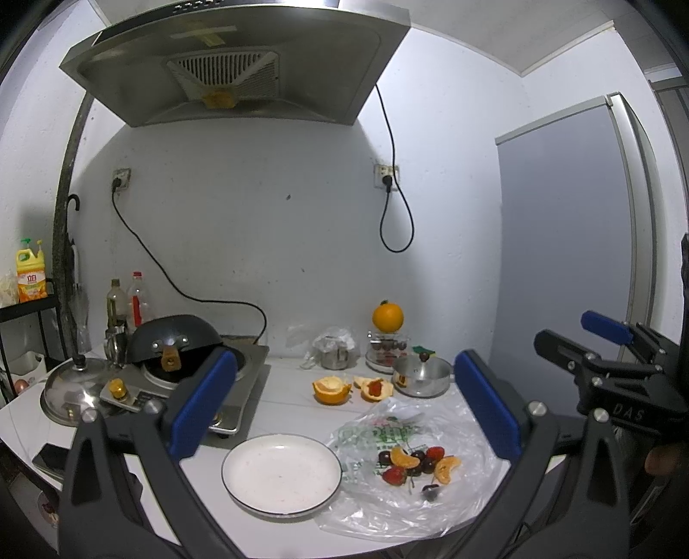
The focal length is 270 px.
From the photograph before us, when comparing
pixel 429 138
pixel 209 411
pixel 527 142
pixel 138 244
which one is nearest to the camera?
pixel 209 411

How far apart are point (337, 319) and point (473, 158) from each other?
86.5 centimetres

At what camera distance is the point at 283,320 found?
84.6 centimetres

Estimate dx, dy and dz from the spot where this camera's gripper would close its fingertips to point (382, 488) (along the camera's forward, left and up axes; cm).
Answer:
(17.8, -6.2, -29.3)

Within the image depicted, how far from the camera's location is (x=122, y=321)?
0.642 meters

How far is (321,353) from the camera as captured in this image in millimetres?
788

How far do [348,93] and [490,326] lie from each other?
105.6 cm

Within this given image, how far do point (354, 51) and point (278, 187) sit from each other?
0.492 m

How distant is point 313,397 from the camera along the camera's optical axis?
609mm

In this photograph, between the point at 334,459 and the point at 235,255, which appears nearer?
the point at 334,459

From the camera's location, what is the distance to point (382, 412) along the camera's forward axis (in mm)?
426

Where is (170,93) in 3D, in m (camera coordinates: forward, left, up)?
(0.571, 0.570, 0.610)

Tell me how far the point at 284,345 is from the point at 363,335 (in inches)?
10.75

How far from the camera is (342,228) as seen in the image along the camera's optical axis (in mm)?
861

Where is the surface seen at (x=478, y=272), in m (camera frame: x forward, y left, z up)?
(0.980, -0.556, 0.020)

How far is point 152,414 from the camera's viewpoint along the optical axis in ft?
0.198

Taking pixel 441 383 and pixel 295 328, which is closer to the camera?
pixel 441 383

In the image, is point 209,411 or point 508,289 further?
point 508,289

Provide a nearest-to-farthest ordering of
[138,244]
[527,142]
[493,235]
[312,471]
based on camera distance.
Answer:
1. [312,471]
2. [527,142]
3. [138,244]
4. [493,235]

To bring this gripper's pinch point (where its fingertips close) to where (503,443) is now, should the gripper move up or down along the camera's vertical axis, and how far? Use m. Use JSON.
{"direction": "down", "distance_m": 0.021}

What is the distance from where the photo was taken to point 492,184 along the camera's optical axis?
96.7 centimetres

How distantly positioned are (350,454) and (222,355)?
41.1 cm

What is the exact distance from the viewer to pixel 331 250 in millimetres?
859

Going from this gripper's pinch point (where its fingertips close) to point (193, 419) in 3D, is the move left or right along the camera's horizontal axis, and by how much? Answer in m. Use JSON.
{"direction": "left", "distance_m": 0.051}

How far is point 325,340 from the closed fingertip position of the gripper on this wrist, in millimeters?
660

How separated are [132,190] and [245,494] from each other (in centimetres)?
99.0

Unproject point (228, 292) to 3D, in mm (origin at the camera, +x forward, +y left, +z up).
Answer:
(805, 370, -48)
